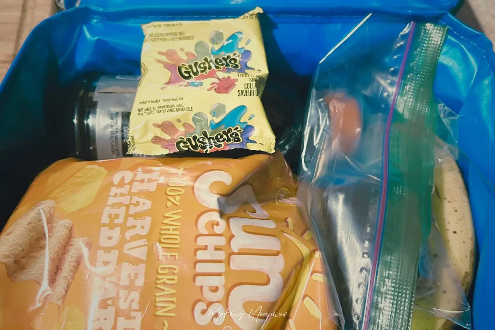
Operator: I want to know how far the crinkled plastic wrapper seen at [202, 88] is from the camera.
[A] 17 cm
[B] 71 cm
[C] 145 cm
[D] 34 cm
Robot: D
